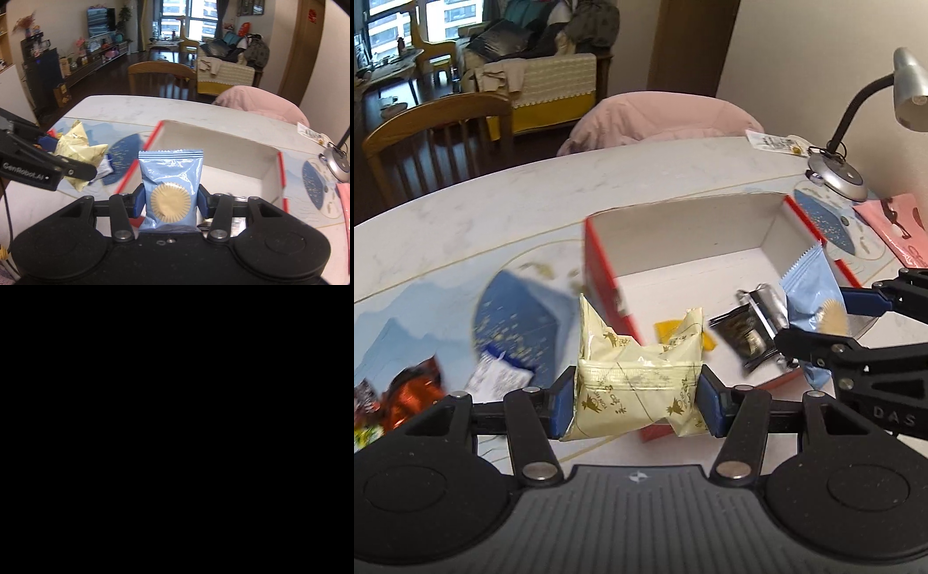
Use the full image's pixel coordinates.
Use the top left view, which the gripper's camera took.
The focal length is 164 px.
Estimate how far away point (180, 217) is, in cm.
12.1
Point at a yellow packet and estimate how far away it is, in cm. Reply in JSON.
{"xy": [76, 150], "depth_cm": 15.2}
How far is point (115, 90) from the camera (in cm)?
230.7
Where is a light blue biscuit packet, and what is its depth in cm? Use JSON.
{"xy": [171, 175], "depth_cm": 13.1}
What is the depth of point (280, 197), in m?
0.240
